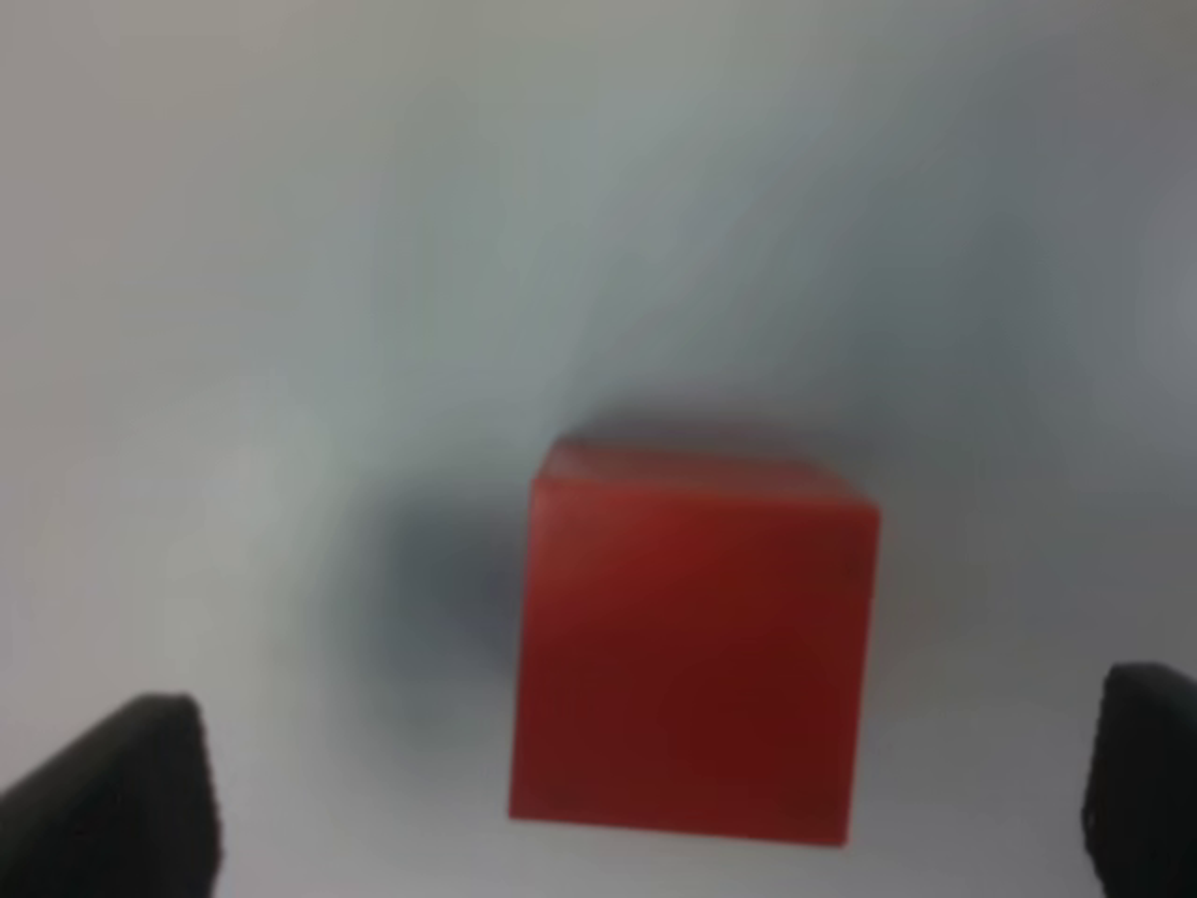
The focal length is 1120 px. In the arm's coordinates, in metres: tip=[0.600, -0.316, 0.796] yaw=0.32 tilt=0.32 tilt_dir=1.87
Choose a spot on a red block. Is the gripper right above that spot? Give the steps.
Red block: pixel (692, 638)
Where the gripper would land: (632, 707)
Error right in the image ≈ 0.007 m
Error up in the image ≈ 0.008 m
Image right, in the arm's axes = (cos(yaw), sin(yaw)) = (cos(0.32), sin(0.32)) = (0.949, 0.315)
Image up, in the arm's axes = (-sin(yaw), cos(yaw)) = (-0.315, 0.949)
Move = error right * image right + error up * image up = 0.007 * (0.949, 0.315) + 0.008 * (-0.315, 0.949) = (0.004, 0.010) m
New position = tip + move = (0.600, -0.316) + (0.004, 0.010) = (0.604, -0.306) m
Distance to move = sqrt(0.004^2 + 0.010^2) = 0.011 m
Lined up (within 0.02 m)? 0.011 < 0.02, so yes
